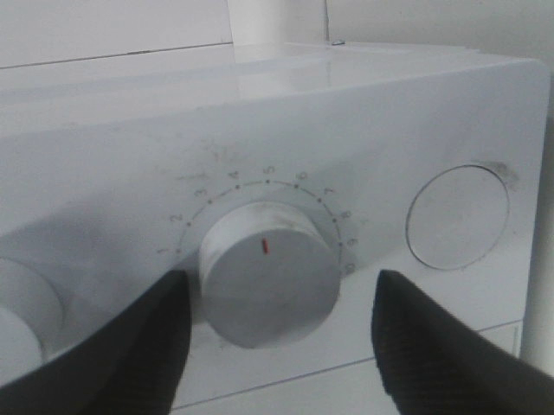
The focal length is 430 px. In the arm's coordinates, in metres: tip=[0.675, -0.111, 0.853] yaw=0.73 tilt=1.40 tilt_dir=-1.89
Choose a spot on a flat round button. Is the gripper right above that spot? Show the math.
Flat round button: pixel (455, 218)
Going straight down, the gripper lands at: (277, 303)
Error right in the image ≈ -0.015 m, ignoring height (the point only appears right of the landing spot because of the viewpoint)
Error up in the image ≈ 0.004 m
Image right, in the arm's axes = (cos(yaw), sin(yaw)) = (cos(0.73), sin(0.73)) = (0.745, 0.667)
Image up, in the arm's axes = (-sin(yaw), cos(yaw)) = (-0.667, 0.745)
Move = error right × image right + error up × image up = -0.015 × (0.745, 0.667) + 0.004 × (-0.667, 0.745) = (-0.014, -0.007) m
Target = tip + move = (0.675, -0.111) + (-0.014, -0.007) = (0.661, -0.118) m
Distance to move = √((-0.014)² + (-0.007)²) = 0.016 m
Lined up (within 0.02 m)? 0.016 < 0.02, so yes
